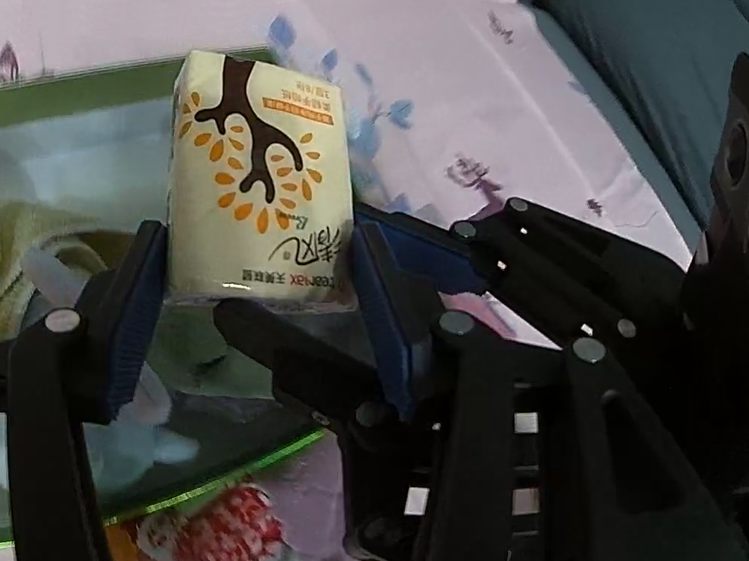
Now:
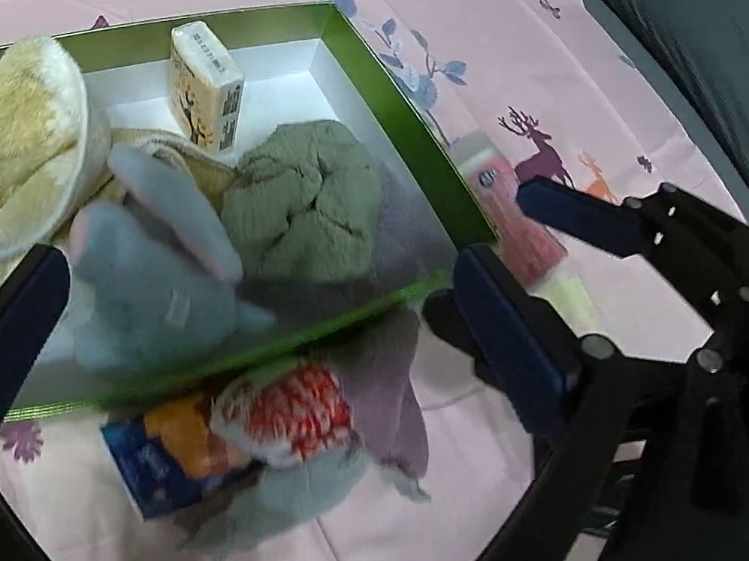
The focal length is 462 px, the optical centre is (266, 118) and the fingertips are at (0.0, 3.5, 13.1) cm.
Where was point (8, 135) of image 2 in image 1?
out of view
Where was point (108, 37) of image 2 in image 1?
[2, 98]
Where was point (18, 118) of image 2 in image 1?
out of view
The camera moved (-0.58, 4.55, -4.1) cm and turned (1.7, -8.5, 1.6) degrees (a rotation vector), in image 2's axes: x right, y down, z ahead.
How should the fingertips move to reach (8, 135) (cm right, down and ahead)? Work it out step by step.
In image 1: out of view, so can't triangulate
Depth ≈ 18.9 cm
Right of the camera ≈ -11.9 cm
Down from the camera ≈ 0.8 cm
Offset = (right, down, depth) - fingertips = (-11.9, 0.8, 18.9) - (0.0, 3.5, 13.1) = (-11.9, -2.7, 5.8) cm
Between the fingers? no
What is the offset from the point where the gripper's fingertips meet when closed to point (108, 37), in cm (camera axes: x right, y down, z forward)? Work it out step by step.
In image 1: (2, 98)
Lens distortion: large, but it has little effect on this depth
With the camera's turn undone = (2, 98) rotated by (-1.7, 8.5, -1.6) degrees = (86, 119)
Parallax in y = 119 - 37 = 82 px
Pixels from centre = 119 - 118 = 1 px
Depth = (focal length * move down - pixels from centre * move ahead) / parallax = (462 * 4.55 - 1 * (-4.1)) / 82 = (2102.1 - (-4.1)) / 82 = 2106.2 / 82 = 25.7 cm
Right of the camera ≈ -9.2 cm
Down from the camera ≈ -4.7 cm
Offset = (right, down, depth) - fingertips = (-9.2, -4.7, 25.7) - (0.0, 3.5, 13.1) = (-9.2, -8.2, 12.6) cm
Between the fingers? no
